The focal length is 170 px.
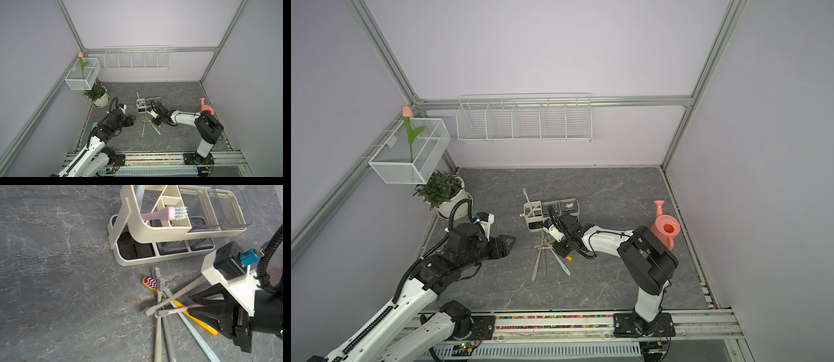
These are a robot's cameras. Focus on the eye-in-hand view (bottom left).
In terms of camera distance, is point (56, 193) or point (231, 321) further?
point (56, 193)

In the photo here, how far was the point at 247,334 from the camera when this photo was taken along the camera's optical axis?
21.0cm

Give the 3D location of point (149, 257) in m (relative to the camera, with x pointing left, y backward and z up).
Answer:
(-0.016, -0.296, 0.025)

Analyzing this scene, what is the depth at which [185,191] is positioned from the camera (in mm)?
271

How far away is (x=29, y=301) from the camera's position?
0.751 feet

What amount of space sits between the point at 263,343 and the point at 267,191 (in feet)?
1.772

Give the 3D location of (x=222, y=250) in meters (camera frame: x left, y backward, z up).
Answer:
(-0.095, -0.190, 0.025)

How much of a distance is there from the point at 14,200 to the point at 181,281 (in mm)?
287

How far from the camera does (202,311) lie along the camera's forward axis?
247mm

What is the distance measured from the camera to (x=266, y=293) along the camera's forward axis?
20.0cm

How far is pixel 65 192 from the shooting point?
0.292 m

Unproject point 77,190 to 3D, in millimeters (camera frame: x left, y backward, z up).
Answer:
(106, -300, 129)

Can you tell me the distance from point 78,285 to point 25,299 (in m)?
0.062

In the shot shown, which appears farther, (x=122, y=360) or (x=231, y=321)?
(x=122, y=360)

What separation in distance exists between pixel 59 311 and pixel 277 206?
788 millimetres

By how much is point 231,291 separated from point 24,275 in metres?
0.262

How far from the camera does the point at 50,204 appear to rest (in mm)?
276

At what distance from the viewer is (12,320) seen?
21.6 cm

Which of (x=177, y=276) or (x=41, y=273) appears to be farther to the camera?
(x=177, y=276)

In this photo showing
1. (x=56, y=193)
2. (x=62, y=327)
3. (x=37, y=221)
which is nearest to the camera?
(x=62, y=327)

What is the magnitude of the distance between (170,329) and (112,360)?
4.18 inches

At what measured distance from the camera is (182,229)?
21.7cm

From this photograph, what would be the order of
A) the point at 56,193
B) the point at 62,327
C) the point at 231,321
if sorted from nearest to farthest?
the point at 231,321 → the point at 62,327 → the point at 56,193
